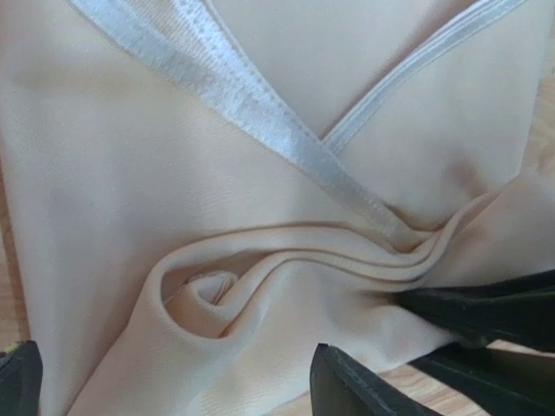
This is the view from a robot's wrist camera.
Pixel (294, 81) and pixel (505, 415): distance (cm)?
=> Approx. 12.4cm.
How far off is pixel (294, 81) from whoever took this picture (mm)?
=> Approx. 226mm.
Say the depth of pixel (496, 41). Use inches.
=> Approx. 10.9in.
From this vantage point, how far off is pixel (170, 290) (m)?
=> Approx. 0.199m.
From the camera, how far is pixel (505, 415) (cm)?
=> Approx. 20.9cm.
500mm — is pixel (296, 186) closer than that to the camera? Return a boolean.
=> True
